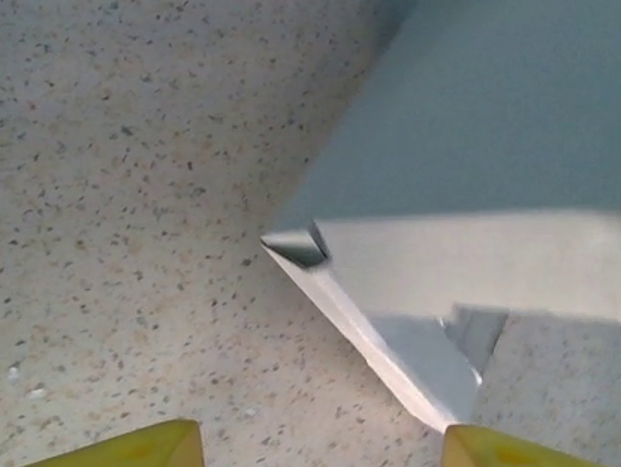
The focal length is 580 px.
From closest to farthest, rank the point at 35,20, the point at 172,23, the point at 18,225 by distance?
the point at 18,225
the point at 35,20
the point at 172,23

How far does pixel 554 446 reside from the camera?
0.305m

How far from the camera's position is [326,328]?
26.3 centimetres

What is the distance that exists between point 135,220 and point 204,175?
0.119 feet

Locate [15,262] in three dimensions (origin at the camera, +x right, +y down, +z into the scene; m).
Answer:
(-0.108, 0.011, 0.213)

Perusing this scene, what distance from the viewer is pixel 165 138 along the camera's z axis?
250 millimetres

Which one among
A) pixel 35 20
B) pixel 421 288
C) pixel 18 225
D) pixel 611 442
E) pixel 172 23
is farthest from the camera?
pixel 611 442

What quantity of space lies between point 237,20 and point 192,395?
0.174 meters

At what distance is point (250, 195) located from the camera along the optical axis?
26.2 cm

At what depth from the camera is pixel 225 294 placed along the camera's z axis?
246 mm

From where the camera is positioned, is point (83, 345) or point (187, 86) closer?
point (83, 345)

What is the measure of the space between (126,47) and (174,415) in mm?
155

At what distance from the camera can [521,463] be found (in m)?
0.075

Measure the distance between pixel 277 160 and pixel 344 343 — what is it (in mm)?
89

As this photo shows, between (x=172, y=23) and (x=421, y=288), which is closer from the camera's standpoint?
(x=421, y=288)

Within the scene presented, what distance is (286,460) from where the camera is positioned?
240 mm

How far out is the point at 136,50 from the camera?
254mm

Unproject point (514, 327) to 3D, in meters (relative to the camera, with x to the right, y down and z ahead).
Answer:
(0.110, 0.050, 0.312)

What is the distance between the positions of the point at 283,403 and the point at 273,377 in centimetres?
1.2

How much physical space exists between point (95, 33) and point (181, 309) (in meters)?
0.122

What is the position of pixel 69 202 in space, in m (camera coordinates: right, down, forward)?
(-0.094, -0.012, 0.226)

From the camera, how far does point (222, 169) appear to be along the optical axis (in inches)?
10.16

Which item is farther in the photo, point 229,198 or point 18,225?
point 229,198
